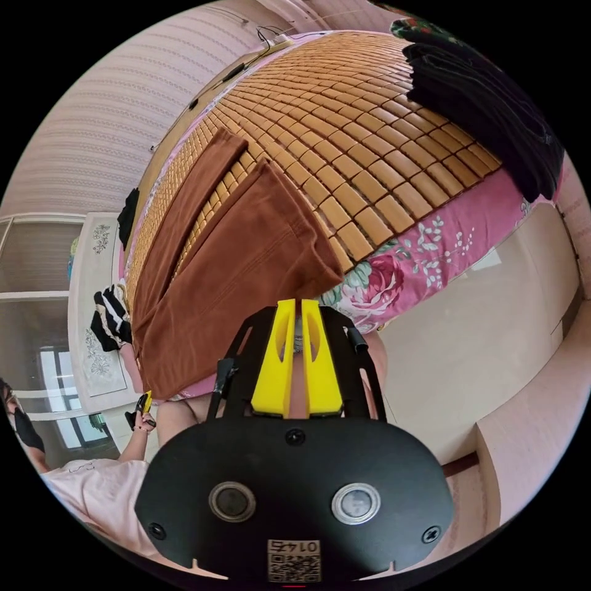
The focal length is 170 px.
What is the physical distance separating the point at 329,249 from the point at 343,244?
0.061 feet

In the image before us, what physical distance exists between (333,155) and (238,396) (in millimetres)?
265

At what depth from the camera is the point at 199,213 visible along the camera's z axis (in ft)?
1.06

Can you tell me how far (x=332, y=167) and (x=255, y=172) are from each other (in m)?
0.12

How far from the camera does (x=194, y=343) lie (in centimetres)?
33.1

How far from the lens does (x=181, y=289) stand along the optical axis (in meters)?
0.32

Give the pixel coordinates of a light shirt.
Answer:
(99,498)

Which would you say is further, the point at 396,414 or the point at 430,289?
the point at 396,414

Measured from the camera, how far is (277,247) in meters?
0.21

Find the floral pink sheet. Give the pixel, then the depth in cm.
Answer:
(425,258), 14.6 cm

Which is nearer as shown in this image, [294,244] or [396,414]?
[294,244]

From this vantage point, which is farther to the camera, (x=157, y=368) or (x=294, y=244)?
(x=157, y=368)

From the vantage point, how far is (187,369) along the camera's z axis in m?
0.37

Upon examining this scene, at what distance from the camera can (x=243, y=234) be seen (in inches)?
9.18

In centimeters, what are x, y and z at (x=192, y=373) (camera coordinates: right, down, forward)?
(-25.9, 17.5, 36.2)

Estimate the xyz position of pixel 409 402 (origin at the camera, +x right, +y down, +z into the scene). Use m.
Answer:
(0.490, 0.438, 0.587)

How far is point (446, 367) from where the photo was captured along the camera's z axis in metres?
0.52

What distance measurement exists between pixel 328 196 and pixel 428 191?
0.12m

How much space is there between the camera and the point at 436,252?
0.14 meters
